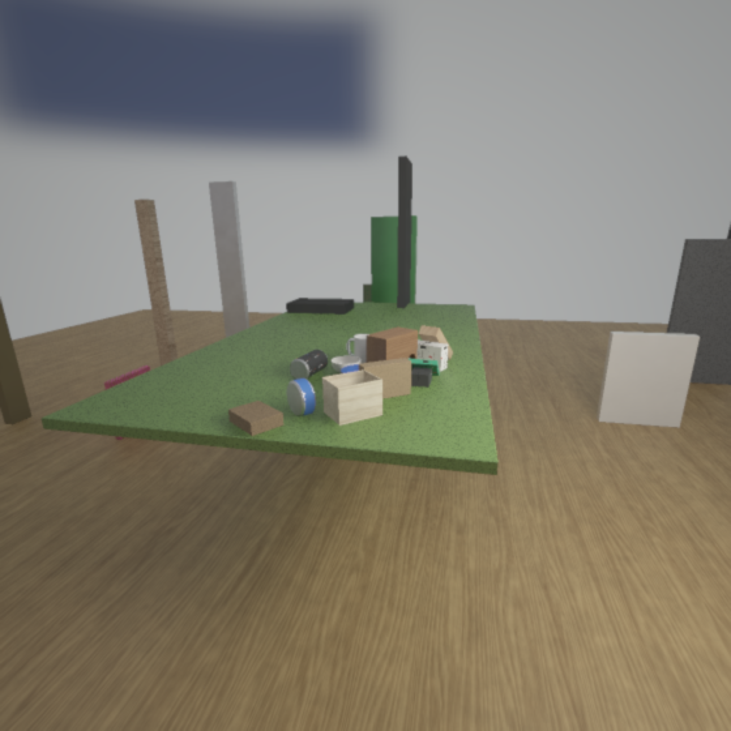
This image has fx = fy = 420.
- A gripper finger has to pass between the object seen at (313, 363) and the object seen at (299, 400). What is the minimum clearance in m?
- 0.185 meters
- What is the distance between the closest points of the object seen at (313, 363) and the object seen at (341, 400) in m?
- 0.220 meters
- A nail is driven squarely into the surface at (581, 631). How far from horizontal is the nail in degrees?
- 90°
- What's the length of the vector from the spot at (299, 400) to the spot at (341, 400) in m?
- 0.100 meters
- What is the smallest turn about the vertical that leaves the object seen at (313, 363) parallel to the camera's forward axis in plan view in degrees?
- 23°
